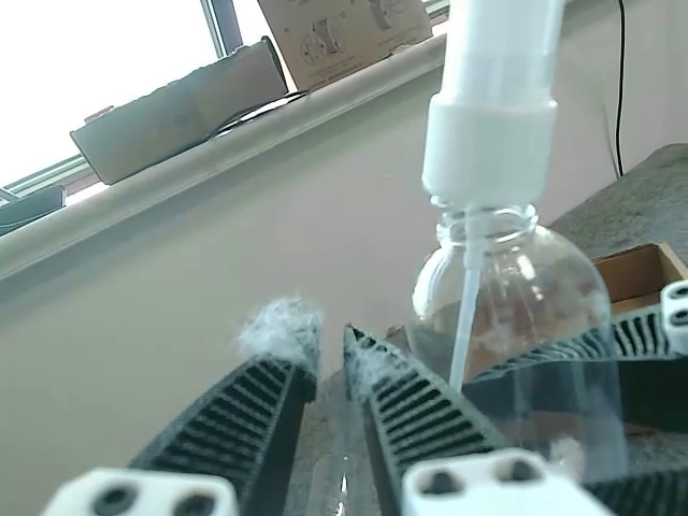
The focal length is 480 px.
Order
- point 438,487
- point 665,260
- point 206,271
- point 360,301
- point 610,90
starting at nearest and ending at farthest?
point 438,487
point 665,260
point 206,271
point 360,301
point 610,90

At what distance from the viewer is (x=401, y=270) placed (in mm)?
556

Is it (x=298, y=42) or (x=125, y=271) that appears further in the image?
(x=298, y=42)

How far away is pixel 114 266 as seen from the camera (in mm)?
447

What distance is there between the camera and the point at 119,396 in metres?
0.456

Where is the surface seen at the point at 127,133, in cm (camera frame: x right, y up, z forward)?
(-18.9, 10.6, 42.7)

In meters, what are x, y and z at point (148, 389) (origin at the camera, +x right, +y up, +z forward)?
(-0.185, -0.128, 0.464)

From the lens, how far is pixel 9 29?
0.553m

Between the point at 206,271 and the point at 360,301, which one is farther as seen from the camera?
the point at 360,301

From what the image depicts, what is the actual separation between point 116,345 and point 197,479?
16.71 inches

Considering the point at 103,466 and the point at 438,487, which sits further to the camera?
the point at 103,466

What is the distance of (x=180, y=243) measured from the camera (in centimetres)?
46.7

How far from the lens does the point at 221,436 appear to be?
3.56 inches

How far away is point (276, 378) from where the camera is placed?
10.8cm

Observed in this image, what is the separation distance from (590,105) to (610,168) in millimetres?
88

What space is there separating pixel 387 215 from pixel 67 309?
0.329 m

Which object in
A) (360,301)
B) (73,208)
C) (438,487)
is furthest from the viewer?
(360,301)

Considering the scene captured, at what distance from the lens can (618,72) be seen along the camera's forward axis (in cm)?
63.0

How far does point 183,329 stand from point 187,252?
0.247 ft

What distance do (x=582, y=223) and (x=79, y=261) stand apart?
0.583 metres

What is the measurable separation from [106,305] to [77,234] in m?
0.071

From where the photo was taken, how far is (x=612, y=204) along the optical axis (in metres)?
0.642

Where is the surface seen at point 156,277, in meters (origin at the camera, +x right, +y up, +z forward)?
(-0.177, -0.022, 0.461)
